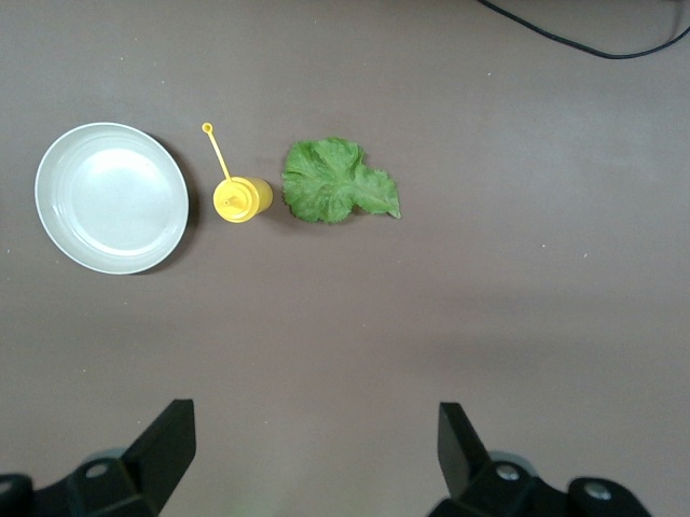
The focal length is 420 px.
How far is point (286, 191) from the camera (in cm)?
56.9
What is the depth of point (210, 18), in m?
0.532
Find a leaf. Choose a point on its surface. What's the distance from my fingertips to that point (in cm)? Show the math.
Where the fingertips would meet: at (320, 412), depth ≈ 16.4 cm
Leaf: at (327, 178), depth ≈ 56.3 cm
Ahead = object depth - fingertip depth = 56.3 - 16.4 = 39.9 cm
Right of the fingertips ≈ -1.7 cm
Down from the fingertips ≈ -17.0 cm
Straight-line distance = √(ahead² + right² + down²) = √(39.9² + (-1.7)² + (-17.0)²) = 43.4 cm
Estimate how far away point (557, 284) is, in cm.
60.8
